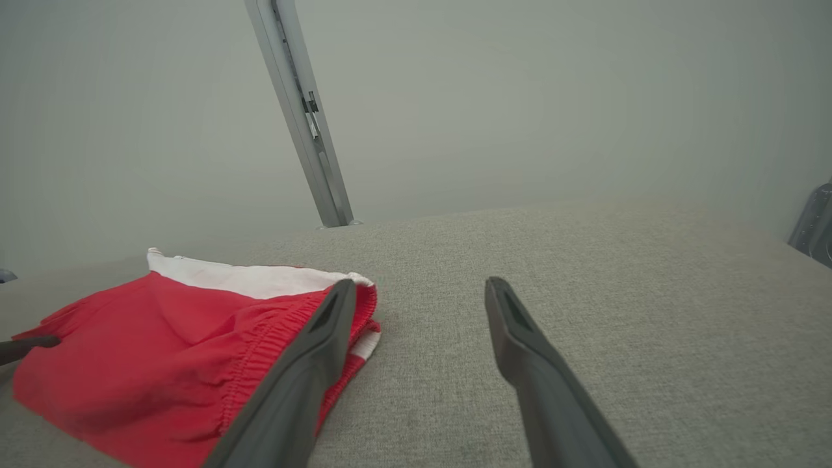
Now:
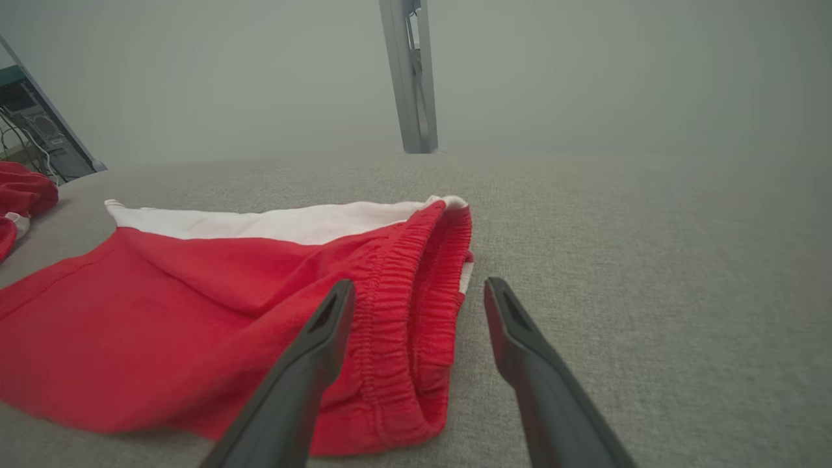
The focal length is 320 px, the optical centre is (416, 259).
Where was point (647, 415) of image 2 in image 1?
[460, 402]
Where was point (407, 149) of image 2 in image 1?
[325, 223]
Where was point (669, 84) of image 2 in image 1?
[524, 150]
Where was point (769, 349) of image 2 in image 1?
[553, 339]
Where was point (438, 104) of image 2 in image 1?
[346, 183]
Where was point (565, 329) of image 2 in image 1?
[411, 351]
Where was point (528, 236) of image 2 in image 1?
[395, 285]
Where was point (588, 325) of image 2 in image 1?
[428, 345]
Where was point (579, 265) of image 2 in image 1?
[429, 301]
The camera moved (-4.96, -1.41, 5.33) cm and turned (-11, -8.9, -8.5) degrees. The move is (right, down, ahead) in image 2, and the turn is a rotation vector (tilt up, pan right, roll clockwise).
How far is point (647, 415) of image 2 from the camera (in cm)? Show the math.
Match in image 1: (460, 402)
Lens distortion: small
Corrected for the turn = (460, 402) rotated by (11, 8.9, 8.5) degrees = (491, 345)
Disparity in x = 491 - 647 = -156 px
Pixels from centre = 491 - 416 = 75 px
Depth = (focal length * move right - pixels from centre * move ahead) / disparity = (320 * (-4.96) - 75 * 5.33) / (-156) = (-1587.2 - 399.75) / (-156) = -1986.95 / (-156) = 12.7 cm
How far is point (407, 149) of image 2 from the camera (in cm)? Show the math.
Match in image 1: (325, 223)
Lens distortion: small
Corrected for the turn = (325, 223) rotated by (11, 8.9, 8.5) degrees = (385, 151)
Disparity in x = 385 - 407 = -22 px
Pixels from centre = 385 - 416 = -31 px
Depth = (focal length * move right - pixels from centre * move ahead) / disparity = (320 * (-4.96) - (-31) * 5.33) / (-22) = (-1587.2 - (-165.23)) / (-22) = -1421.97 / (-22) = 64.6 cm
